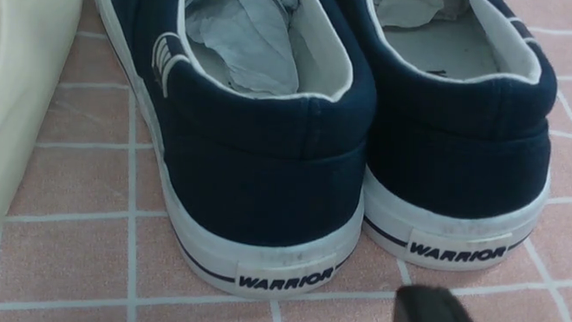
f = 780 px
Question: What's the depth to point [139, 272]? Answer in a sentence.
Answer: Relative to the camera, point [139, 272] sits at a depth of 28.0 cm.

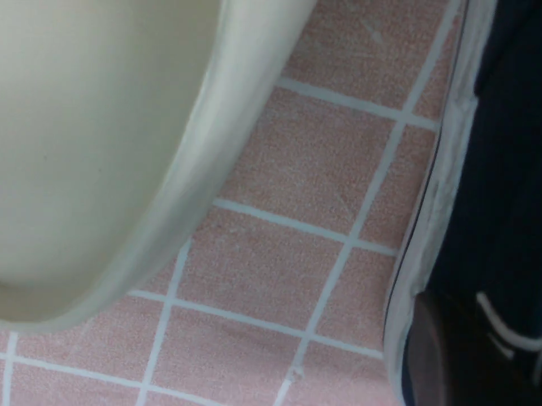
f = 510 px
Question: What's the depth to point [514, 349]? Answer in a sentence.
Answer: Relative to the camera, point [514, 349] sits at a depth of 9.9 cm.

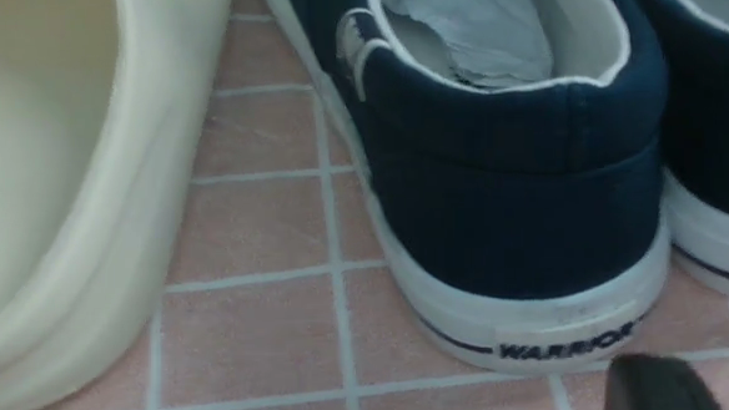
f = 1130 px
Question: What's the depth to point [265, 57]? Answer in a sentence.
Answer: Relative to the camera, point [265, 57] sits at a depth of 37.8 cm.

